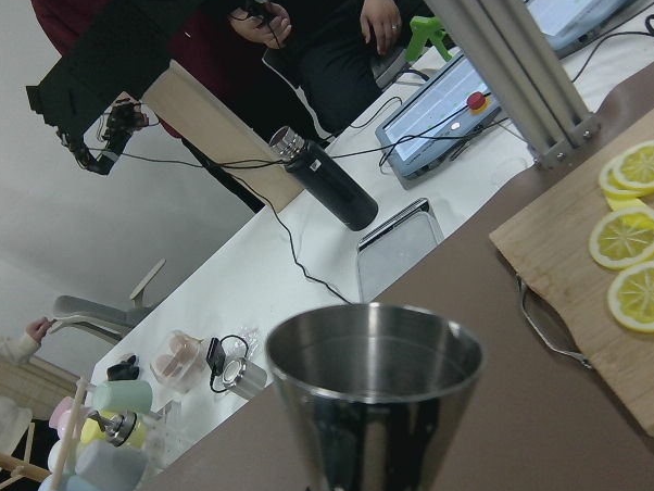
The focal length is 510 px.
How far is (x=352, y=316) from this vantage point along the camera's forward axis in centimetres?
22.3

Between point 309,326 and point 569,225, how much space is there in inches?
13.51

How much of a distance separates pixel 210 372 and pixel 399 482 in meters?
0.872

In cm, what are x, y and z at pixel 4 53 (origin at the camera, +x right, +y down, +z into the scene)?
(-132.4, -78.9, 205.2)

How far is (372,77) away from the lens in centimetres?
133.1

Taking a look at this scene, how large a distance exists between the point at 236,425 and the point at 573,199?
0.480 m

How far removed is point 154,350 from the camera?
1235 mm

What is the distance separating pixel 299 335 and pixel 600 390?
0.924ft

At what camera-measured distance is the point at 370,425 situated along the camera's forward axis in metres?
0.163

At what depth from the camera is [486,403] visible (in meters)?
0.436

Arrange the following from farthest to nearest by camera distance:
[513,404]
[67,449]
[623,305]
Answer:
[67,449] → [513,404] → [623,305]

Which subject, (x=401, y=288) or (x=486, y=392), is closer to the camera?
(x=486, y=392)

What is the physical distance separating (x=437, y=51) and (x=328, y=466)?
110.1cm

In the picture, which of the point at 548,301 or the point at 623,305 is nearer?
the point at 623,305

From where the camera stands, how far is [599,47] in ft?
2.452

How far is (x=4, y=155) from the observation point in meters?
2.228

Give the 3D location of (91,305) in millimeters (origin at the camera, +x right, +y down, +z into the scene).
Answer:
(-777, 199, 1663)

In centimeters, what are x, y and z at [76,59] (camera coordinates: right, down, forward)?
(-47.5, -35.4, 95.2)

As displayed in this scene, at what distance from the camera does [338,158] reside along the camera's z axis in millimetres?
1164

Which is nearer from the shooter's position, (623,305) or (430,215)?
(623,305)

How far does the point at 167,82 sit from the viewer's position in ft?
3.336

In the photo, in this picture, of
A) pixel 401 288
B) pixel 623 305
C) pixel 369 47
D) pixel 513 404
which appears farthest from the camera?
pixel 369 47

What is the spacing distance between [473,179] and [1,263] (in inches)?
97.02
